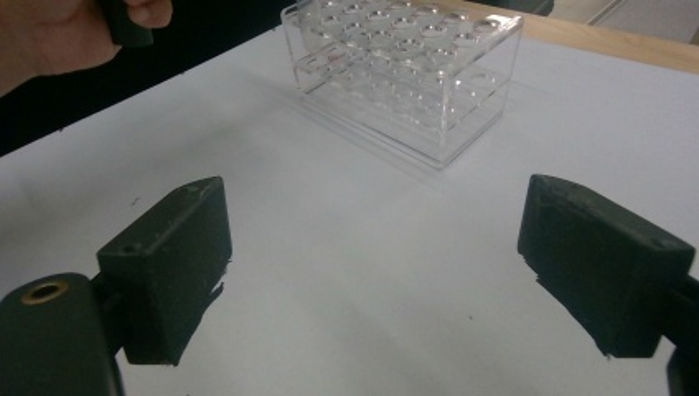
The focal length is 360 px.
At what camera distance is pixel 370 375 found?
0.16 metres

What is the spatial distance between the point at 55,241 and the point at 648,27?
7.665ft

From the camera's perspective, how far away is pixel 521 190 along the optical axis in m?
0.22

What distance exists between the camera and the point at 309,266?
0.667 ft

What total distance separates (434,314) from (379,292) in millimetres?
29

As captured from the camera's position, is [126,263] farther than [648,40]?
No

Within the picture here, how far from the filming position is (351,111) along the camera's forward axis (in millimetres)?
287

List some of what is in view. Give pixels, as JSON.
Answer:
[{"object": "clear plastic rack", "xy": [408, 70]}]

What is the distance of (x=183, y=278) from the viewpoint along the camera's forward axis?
0.242 ft

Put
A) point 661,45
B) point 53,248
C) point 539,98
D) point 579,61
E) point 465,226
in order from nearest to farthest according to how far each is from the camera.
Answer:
1. point 465,226
2. point 53,248
3. point 539,98
4. point 579,61
5. point 661,45

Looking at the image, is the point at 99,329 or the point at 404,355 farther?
the point at 404,355

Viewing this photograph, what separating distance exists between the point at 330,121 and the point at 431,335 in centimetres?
18.7

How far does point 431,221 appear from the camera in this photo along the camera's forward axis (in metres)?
0.21

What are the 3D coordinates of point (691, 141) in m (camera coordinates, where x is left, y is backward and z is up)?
(-0.226, -0.235, 0.037)

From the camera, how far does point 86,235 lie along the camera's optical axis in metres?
0.24

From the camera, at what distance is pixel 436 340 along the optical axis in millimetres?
168

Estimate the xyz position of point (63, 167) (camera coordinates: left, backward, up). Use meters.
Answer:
(0.232, -0.289, 0.025)

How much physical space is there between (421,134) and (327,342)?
14.5 centimetres
